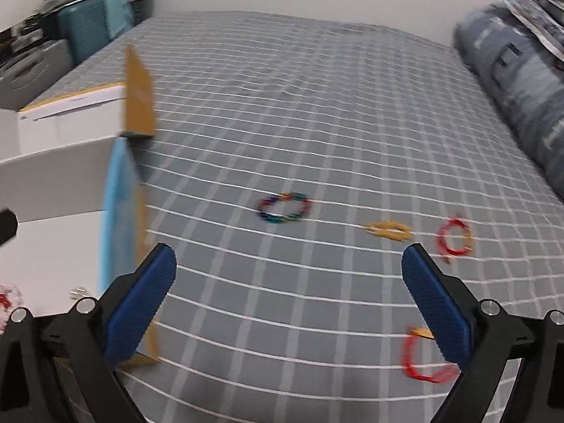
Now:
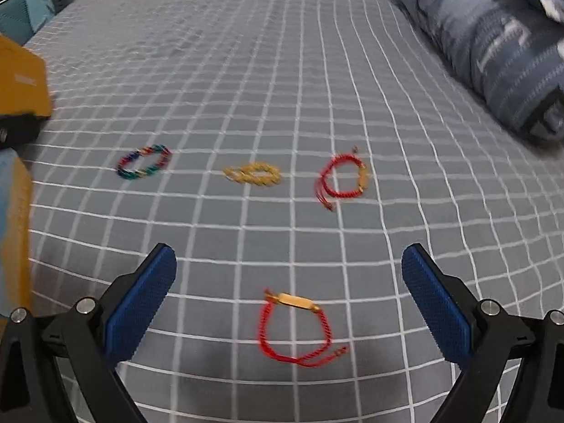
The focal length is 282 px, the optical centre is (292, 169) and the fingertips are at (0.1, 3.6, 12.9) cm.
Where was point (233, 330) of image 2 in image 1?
[383, 358]
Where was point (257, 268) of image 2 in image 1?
[402, 309]
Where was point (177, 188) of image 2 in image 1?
[325, 237]
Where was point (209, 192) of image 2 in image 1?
[357, 243]
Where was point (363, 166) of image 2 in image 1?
[467, 229]
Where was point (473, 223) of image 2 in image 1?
[540, 278]
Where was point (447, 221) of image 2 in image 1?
[523, 276]
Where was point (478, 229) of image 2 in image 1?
[543, 282]
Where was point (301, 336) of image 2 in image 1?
[434, 360]
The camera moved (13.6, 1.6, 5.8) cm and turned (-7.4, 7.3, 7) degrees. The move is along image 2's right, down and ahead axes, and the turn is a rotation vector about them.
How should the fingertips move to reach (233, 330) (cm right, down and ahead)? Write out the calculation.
In image 1: (383, 358)
Lens distortion: too large to triangulate
Depth by eye ≈ 20.8 cm
Right of the camera ≈ -5.0 cm
Down from the camera ≈ 13.7 cm
Offset = (right, down, depth) - fingertips = (-5.0, 13.7, 20.8) - (0.1, 3.6, 12.9) = (-5.1, 10.1, 7.9) cm
Between the fingers? no
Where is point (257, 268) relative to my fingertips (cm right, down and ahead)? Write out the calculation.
In image 1: (402, 309)
Lens distortion: too large to triangulate
Depth by eye ≈ 24.8 cm
Right of the camera ≈ -3.2 cm
Down from the camera ≈ 9.2 cm
Offset = (right, down, depth) - fingertips = (-3.2, 9.2, 24.8) - (0.1, 3.6, 12.9) = (-3.3, 5.6, 11.9) cm
Between the fingers? no
